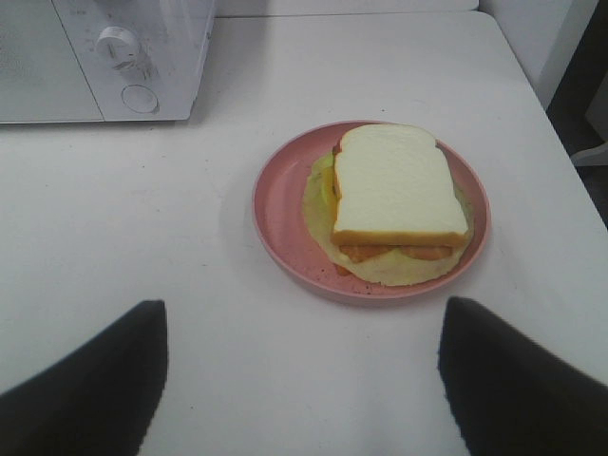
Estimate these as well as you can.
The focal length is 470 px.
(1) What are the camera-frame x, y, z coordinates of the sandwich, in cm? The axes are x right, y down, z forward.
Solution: (6.7, 0.4, 38.5)
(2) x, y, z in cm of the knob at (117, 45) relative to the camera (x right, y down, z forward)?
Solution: (-16.8, -14.8, 43.1)
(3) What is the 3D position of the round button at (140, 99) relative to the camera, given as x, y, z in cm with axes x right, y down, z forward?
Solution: (-17.1, -11.5, 49.7)
